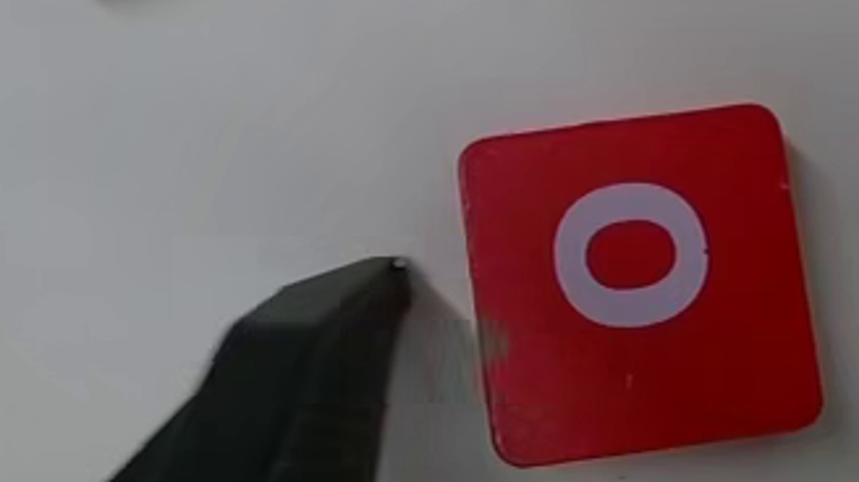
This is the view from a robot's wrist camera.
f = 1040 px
The width across the red square tile at (635, 247) works out to 3.3 centimeters.
Measured from the camera, the red square tile at (635, 247) is 10.4 centimeters away.
